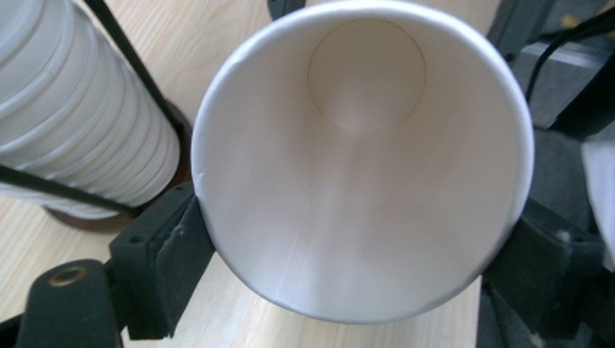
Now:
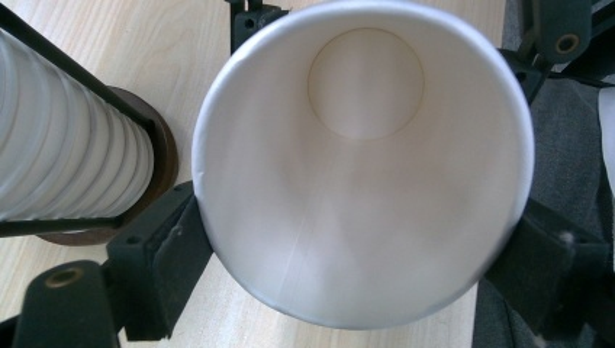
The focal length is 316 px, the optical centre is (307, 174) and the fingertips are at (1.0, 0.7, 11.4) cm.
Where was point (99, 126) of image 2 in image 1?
[142, 117]
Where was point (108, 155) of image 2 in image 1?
[144, 143]
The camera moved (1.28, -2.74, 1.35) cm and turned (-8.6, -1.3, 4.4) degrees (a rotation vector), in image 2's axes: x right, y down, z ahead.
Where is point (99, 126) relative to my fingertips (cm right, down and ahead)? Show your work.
In image 1: (142, 117)
Lens distortion: small
With the camera's turn undone = (142, 117) rotated by (8.6, 1.3, -4.4) degrees = (139, 80)
Disparity in y = 80 − 126 = -46 px
Pixels from centre = 80 − 174 = -94 px
Depth = (focal length × move down − pixels from centre × move ahead) ÷ disparity = (316 × (-2.74) − (-94) × 1.35) ÷ (-46) = (-865.84 − (-126.9)) ÷ (-46) = -738.94 ÷ (-46) = 16.1 cm
Right of the camera = (x − centre x) × depth ÷ focal length = (99 − 307) × 16.1 ÷ 316 = -10.6 cm
Down from the camera = (y − centre y) × depth ÷ focal length = (126 − 174) × 16.1 ÷ 316 = -2.4 cm
From the fingertips = (right, down, depth) − fingertips = (-10.6, -2.4, 16.1) − (1.0, 0.7, 11.4) = (-11.6, -3.1, 4.7) cm
Between the fingers? no
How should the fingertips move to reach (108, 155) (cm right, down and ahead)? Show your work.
In image 1: (144, 143)
Lens distortion: small
With the camera's turn undone = (144, 143) rotated by (8.6, 1.3, -4.4) degrees = (146, 107)
Disparity in y = 107 − 155 = -48 px
Pixels from centre = 107 − 174 = -67 px
Depth = (focal length × move down − pixels from centre × move ahead) ÷ disparity = (316 × (-2.74) − (-67) × 1.35) ÷ (-48) = (-865.84 − (-90.45)) ÷ (-48) = -775.39 ÷ (-48) = 16.2 cm
Right of the camera ≈ -10.4 cm
Down from the camera ≈ -1.0 cm
From the fingertips = (right, down, depth) − fingertips = (-10.4, -1.0, 16.2) − (1.0, 0.7, 11.4) = (-11.4, -1.7, 4.8) cm
Between the fingers? no
